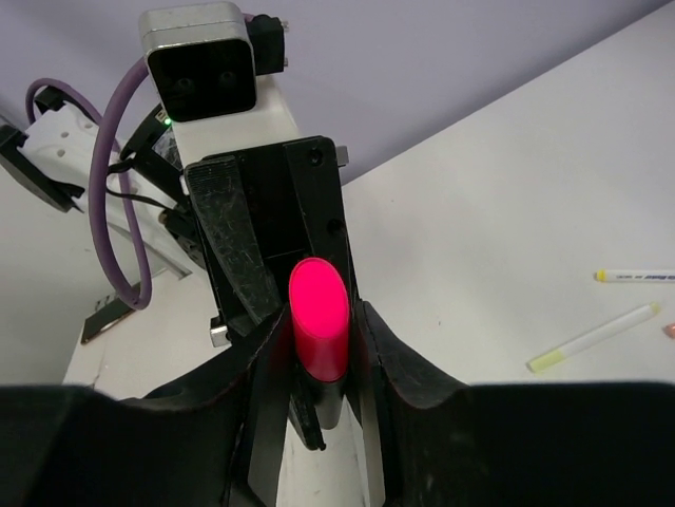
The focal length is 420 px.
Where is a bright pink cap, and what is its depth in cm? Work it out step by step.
Pixel: (317, 293)
Edge pixels: (293, 323), (348, 316)
Apparent size = sqrt((348 - 293)**2 + (323 - 316)**2) = 55 px
Real size ~ 1.6 cm
Distance from the camera = focal length * real size / apparent size = 420 * 1.6 / 55 = 12.2 cm
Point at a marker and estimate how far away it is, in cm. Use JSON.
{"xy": [645, 312], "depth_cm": 36.9}
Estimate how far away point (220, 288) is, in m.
0.189
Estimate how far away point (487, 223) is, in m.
0.524
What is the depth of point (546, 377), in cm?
38.5
